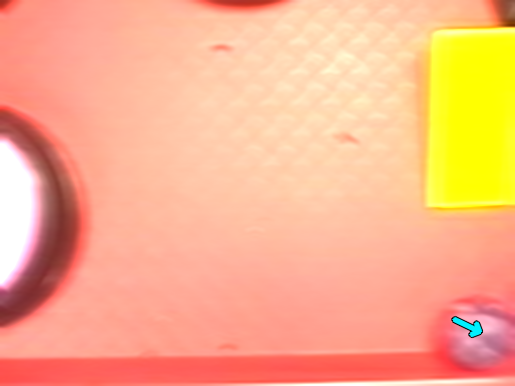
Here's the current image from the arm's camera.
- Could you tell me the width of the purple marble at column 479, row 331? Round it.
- 1 inch
